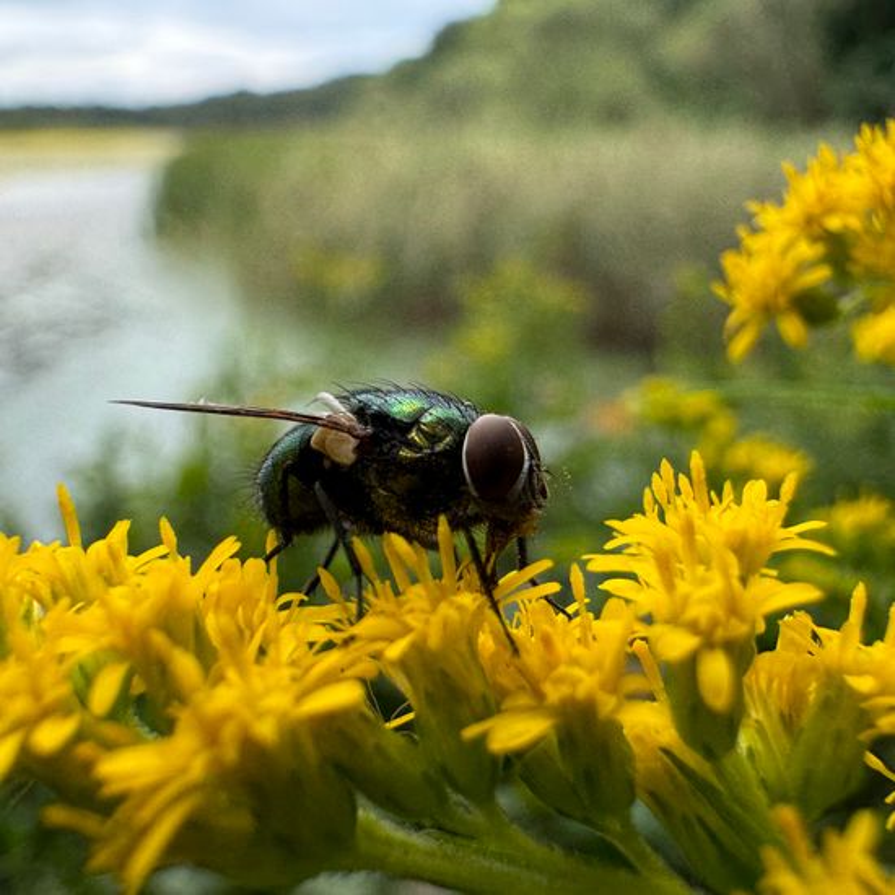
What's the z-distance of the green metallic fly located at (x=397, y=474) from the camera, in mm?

50

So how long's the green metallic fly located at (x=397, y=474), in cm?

1.2

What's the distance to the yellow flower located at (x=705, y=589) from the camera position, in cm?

4.0

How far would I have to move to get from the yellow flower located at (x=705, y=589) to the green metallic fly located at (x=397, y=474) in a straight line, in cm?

1.3

